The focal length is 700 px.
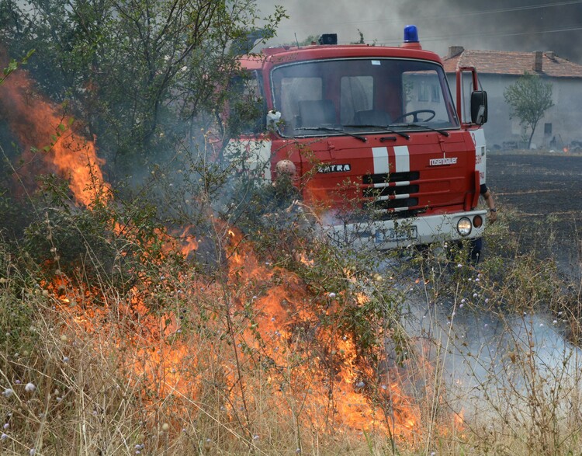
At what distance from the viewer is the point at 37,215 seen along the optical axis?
470 cm

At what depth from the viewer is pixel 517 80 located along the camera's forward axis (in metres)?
50.5

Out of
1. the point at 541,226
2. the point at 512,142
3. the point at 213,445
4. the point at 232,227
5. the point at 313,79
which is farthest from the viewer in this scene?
the point at 512,142

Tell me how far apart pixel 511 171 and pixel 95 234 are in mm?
25076

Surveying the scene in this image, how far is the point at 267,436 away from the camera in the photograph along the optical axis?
3.41 meters

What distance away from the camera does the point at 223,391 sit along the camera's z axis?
3375 millimetres

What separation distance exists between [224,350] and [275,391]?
1.29ft

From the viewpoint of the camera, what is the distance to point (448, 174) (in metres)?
7.19

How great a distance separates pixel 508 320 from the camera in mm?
5516

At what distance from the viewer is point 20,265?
495cm

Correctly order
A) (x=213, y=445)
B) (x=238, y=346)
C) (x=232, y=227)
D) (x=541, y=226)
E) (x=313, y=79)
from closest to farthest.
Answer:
(x=213, y=445) < (x=238, y=346) < (x=232, y=227) < (x=313, y=79) < (x=541, y=226)

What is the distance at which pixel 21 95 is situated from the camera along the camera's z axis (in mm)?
6320

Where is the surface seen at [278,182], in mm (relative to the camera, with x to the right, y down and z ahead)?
(-106, -398, 6172)

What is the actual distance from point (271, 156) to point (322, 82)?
1076mm

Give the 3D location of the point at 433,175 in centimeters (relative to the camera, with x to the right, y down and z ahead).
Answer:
(145, -53, 709)

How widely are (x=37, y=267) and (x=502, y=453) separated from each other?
121 inches

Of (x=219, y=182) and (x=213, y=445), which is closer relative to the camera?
(x=213, y=445)

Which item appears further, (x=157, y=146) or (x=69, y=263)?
(x=157, y=146)

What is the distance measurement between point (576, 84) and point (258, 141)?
176 feet

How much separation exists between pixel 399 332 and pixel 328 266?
124 centimetres

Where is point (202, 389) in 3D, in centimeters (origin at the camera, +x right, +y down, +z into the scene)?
(-47, 85, 369)

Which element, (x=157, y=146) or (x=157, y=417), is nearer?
(x=157, y=417)

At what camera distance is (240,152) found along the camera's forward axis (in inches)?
260
